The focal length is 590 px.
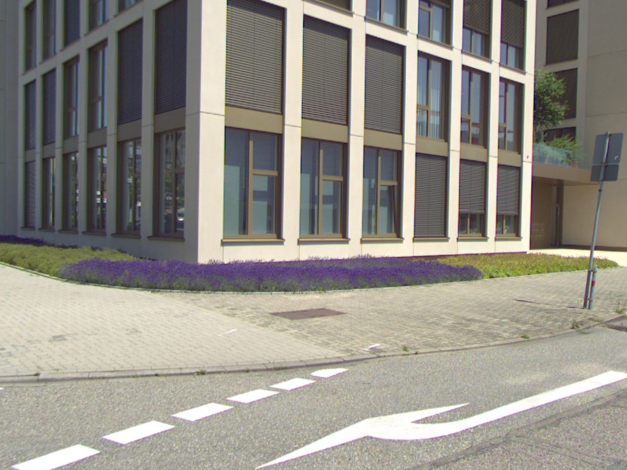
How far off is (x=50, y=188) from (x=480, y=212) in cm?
1861

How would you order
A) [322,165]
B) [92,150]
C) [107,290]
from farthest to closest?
[92,150] → [322,165] → [107,290]

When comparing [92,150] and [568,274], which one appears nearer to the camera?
[568,274]

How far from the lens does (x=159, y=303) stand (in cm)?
1052

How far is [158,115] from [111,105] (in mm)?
3329

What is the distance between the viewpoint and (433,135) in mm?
22463

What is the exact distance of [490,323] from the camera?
1009 cm

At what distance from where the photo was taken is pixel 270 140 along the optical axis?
1740 cm

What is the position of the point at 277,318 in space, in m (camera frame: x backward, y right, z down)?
(-9.38, -0.57, 1.28)

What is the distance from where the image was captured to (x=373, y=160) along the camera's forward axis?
20.4 m

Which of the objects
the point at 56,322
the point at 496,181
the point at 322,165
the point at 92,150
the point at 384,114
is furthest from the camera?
the point at 496,181

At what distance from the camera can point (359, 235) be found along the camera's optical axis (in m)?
19.2

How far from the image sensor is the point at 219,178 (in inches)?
615

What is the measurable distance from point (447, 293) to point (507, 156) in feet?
45.0

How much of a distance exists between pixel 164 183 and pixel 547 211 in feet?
85.3

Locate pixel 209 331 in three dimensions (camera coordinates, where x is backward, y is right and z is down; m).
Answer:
(-8.41, -1.51, 1.34)

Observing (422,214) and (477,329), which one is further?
(422,214)

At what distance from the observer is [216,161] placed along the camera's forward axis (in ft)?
51.1

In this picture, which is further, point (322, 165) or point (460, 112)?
point (460, 112)

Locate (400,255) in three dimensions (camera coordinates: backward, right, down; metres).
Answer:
(-20.70, 3.03, 0.69)

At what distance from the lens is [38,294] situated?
11.0 meters

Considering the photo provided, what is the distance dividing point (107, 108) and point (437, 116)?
1205cm

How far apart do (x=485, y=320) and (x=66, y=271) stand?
884cm
